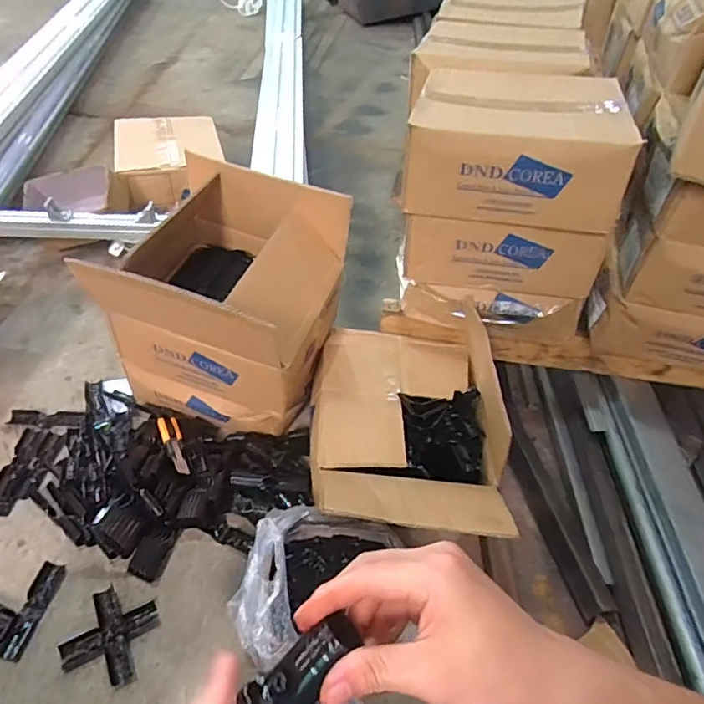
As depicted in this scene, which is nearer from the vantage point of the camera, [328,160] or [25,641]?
[25,641]

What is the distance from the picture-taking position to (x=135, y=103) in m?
1.891

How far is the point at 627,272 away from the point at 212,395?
2.444 ft

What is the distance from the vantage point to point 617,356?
100.8 cm

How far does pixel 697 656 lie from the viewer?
0.749 metres

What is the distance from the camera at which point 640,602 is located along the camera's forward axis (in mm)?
814

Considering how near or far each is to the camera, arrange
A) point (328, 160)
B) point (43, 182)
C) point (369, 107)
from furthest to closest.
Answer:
point (369, 107), point (328, 160), point (43, 182)

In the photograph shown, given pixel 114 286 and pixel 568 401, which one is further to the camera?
pixel 568 401

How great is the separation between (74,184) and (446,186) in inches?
37.03

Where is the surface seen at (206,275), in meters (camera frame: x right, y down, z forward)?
(-0.260, -0.137, 0.956)

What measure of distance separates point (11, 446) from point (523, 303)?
3.054 ft

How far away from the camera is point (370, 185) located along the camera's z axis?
1609 millimetres

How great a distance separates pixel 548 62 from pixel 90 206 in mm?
992

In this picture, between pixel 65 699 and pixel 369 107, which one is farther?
pixel 369 107

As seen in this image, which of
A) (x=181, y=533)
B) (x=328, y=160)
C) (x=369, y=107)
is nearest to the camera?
(x=181, y=533)

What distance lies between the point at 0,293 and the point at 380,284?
869 mm

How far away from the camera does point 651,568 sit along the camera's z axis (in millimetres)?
843

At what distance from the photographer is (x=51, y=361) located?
108.4 cm

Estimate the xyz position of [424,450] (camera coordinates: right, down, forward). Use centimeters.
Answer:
(11.7, 15.9, 86.6)

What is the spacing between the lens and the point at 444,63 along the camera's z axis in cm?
94.5

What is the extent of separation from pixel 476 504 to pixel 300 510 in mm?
254

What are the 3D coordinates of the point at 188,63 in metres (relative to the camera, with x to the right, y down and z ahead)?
(-0.687, -1.211, 2.246)

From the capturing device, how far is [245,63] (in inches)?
89.25
